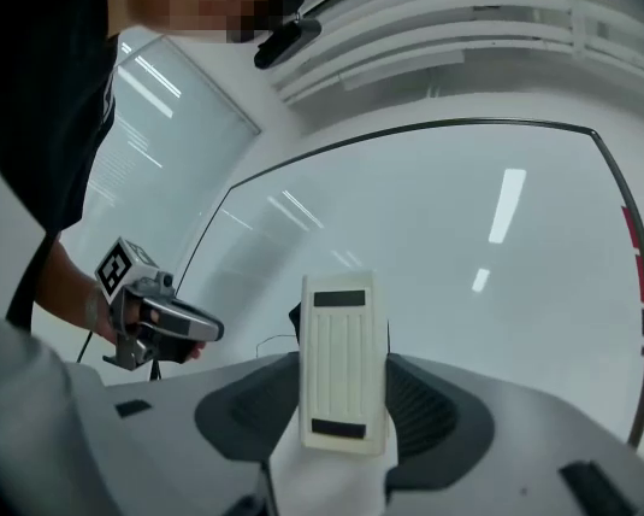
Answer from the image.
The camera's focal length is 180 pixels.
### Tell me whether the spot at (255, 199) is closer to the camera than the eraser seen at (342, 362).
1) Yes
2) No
2)

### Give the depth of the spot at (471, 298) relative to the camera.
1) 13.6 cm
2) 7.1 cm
1)

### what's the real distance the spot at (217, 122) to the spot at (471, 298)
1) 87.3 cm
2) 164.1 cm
2)

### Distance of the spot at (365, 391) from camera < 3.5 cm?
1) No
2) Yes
1)

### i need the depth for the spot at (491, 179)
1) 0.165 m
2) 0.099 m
1)

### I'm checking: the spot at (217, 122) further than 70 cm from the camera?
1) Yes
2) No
1)

